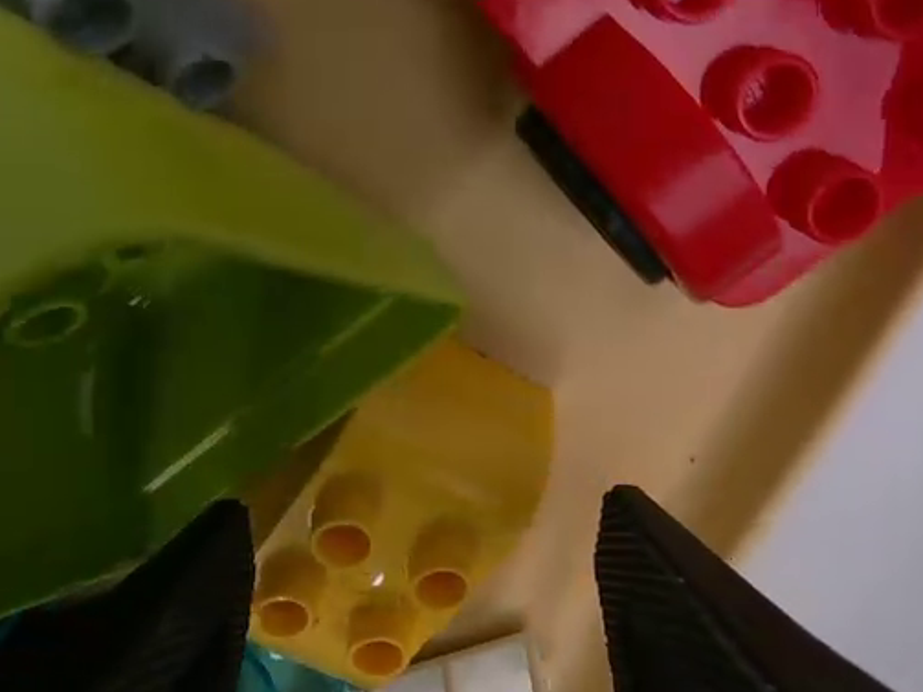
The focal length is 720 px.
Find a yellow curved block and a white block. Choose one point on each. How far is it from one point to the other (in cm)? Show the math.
Yellow curved block: at (463, 432), depth ~ 10.0 cm
White block: at (470, 678), depth ~ 14.1 cm
Difference in the image plane ~ 5.8 cm
Depth difference = 14.1 - 10.0 = 4.1 cm
Straight-line distance = sqrt(difference in the image plane**2 + depth difference**2) = sqrt(5.8**2 + 4.1**2) = 7.1 cm
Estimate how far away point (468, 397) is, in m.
0.103
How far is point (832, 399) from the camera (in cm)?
11.7
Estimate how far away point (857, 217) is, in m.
0.078
